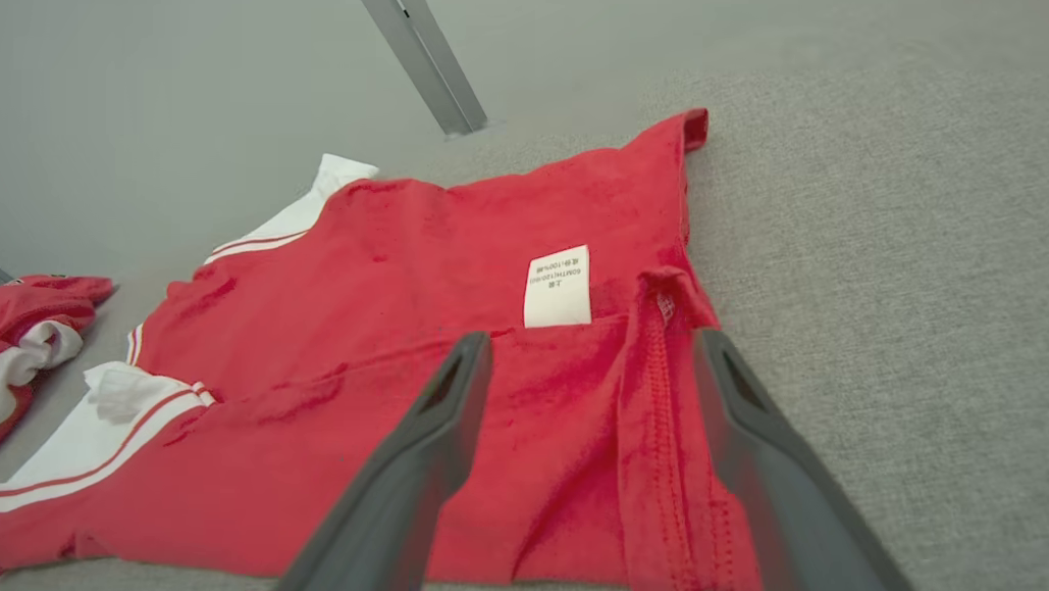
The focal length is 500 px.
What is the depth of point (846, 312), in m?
0.180
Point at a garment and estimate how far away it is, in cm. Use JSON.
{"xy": [289, 350], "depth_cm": 27.4}
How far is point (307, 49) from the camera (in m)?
0.681
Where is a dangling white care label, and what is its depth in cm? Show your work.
Pixel: (556, 304)
Edge pixels: (554, 253), (557, 325)
Apparent span = √((557 − 554)² + (325 − 253)²) = 72 px
Real span ≈ 3.0 cm
Distance from the camera = focal length × real span ÷ apparent span = 500 × 3.0 ÷ 72 = 20.8 cm
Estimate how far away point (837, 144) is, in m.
0.239
